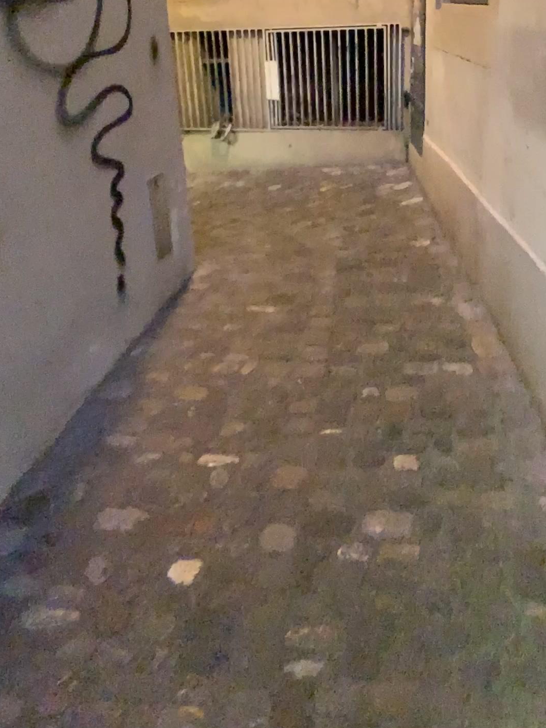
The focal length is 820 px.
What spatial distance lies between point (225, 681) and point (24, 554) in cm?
60

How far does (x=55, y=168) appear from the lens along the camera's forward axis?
88.7 inches

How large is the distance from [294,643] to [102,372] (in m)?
1.23

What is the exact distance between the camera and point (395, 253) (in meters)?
3.42

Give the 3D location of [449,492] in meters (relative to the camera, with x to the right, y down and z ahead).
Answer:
(0.43, 0.31, 2.00)

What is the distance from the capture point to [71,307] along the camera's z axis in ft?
7.82

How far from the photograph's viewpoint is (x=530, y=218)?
2.24m

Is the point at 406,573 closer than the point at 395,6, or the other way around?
the point at 406,573

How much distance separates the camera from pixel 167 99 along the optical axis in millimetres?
3024

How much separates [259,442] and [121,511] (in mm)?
430

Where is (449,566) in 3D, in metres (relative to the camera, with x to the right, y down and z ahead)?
(0.38, 0.43, 1.79)

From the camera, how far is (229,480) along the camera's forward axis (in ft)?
6.97

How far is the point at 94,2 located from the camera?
2449 mm

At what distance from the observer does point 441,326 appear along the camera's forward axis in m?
2.74

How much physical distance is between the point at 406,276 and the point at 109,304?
1169mm

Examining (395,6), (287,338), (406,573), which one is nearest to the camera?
(406,573)

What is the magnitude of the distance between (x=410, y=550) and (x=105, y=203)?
1463mm

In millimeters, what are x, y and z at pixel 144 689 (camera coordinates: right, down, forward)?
(-238, 604, 1587)

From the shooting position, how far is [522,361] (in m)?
2.43

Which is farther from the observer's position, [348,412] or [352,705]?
[348,412]

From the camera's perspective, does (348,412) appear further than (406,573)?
Yes

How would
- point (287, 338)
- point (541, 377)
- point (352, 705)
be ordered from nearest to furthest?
point (352, 705) < point (541, 377) < point (287, 338)

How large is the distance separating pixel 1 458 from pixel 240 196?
9.01 feet
